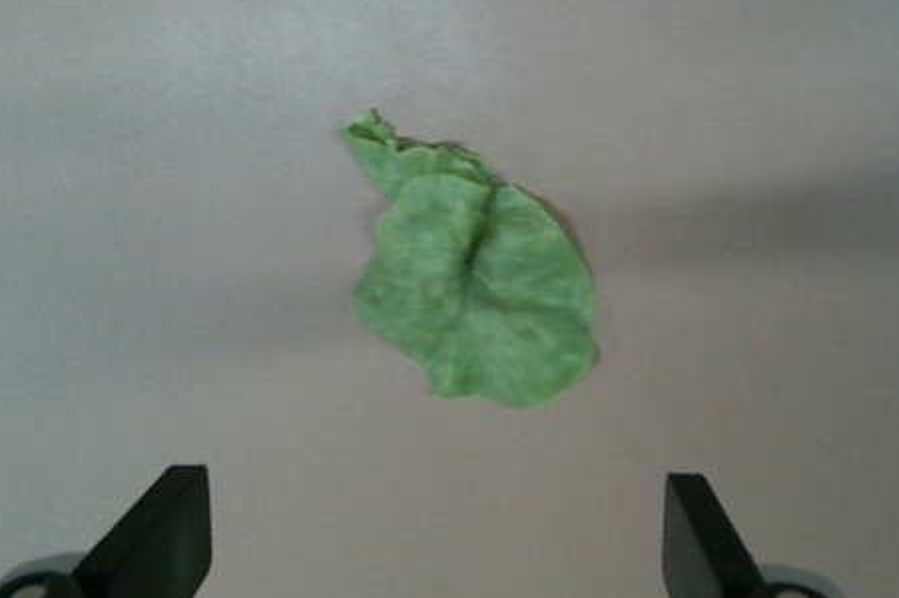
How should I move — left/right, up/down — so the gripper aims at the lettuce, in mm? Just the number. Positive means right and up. (5, 19)
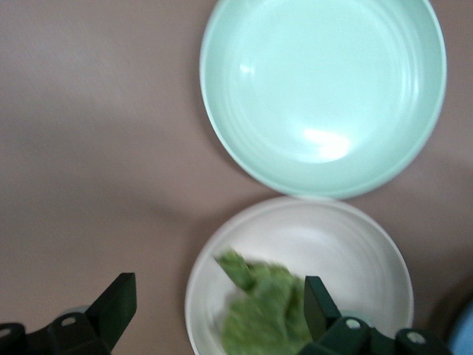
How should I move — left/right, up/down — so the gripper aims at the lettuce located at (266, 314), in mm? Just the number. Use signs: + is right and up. (34, -61)
